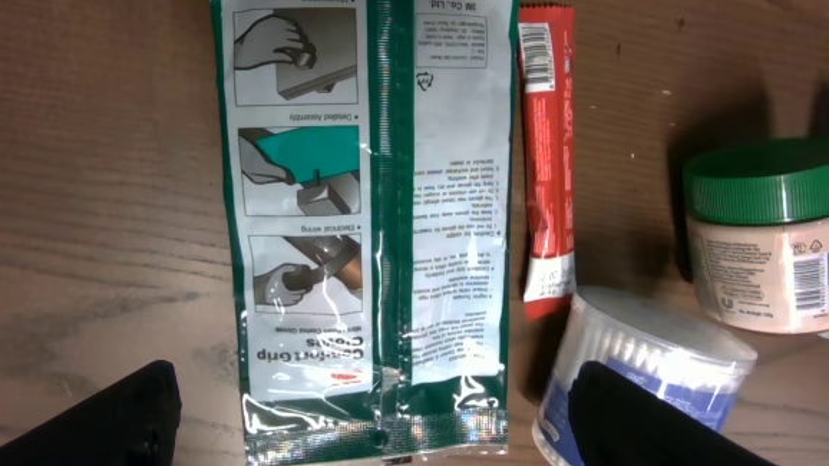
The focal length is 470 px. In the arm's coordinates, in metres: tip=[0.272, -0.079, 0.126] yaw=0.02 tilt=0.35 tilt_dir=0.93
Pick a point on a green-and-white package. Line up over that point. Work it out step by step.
Green-and-white package: at (367, 46)
Spot straight below the gripper: (314, 248)
Gap right in the picture ≈ 0.023 m
Gap up in the picture ≈ 0.087 m
Picture right, in the arm's axes = (cos(yaw), sin(yaw)) = (cos(0.02), sin(0.02)) = (1.000, 0.020)
Picture up, in the arm's axes = (-sin(yaw), cos(yaw)) = (-0.020, 1.000)
Move = gap right × picture right + gap up × picture up = 0.023 × (1.000, 0.020) + 0.087 × (-0.020, 1.000) = (0.021, 0.087) m
Target = tip + move = (0.272, -0.079) + (0.021, 0.087) = (0.293, 0.008) m
Length of the move = √(0.021² + 0.087²) = 0.089 m
Lined up to begin with (within 0.02 m)? 0.089 ≥ 0.02, so no
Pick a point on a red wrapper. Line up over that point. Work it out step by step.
Red wrapper: at (547, 22)
Spot straight below the gripper: (314, 248)
Gap right in the picture ≈ 0.112 m
Gap up in the picture ≈ 0.104 m
Picture right, in the arm's axes = (cos(yaw), sin(yaw)) = (cos(0.02), sin(0.02)) = (1.000, 0.020)
Picture up, in the arm's axes = (-sin(yaw), cos(yaw)) = (-0.020, 1.000)
Move = gap right × picture right + gap up × picture up = 0.112 × (1.000, 0.020) + 0.104 × (-0.020, 1.000) = (0.110, 0.106) m
Target = tip + move = (0.272, -0.079) + (0.110, 0.106) = (0.382, 0.027) m
Length of the move = √(0.110² + 0.106²) = 0.153 m
Lined up to begin with (within 0.02 m)? 0.153 ≥ 0.02, so no
